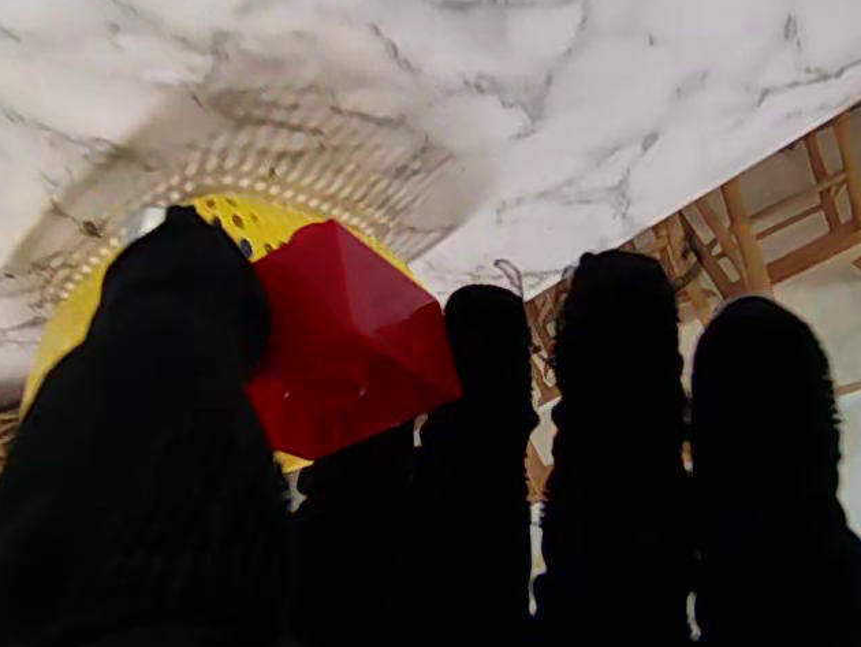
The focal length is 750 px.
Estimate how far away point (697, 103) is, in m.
0.322
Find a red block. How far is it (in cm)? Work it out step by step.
Pixel: (356, 372)
Edge pixels: (293, 235), (379, 431)
Apparent size = √((379 - 293)² + (431 - 235)²) = 214 px
True size ≈ 3.2 cm
Depth = focal length · true size / apparent size = 750 · 3.2 / 214 = 11.2 cm
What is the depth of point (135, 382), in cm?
7.4
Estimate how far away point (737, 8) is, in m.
0.269
